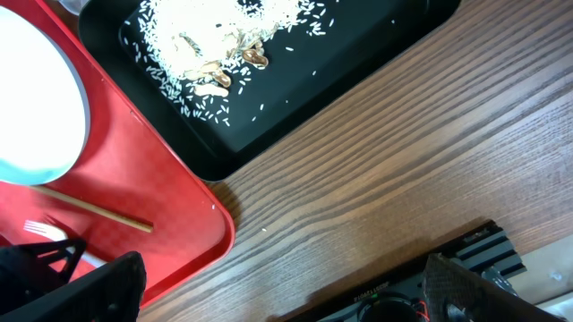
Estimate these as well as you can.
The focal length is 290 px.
> What's the length of the vector from pixel [73, 180] to pixel [245, 119] (cm)? Just the number.
22.4
> Pixel [571, 99] and pixel [73, 180]: which is further from the camera?
pixel [73, 180]
> How far away from the viewer does pixel [24, 55] sit (cm)? Just the number.
29.0
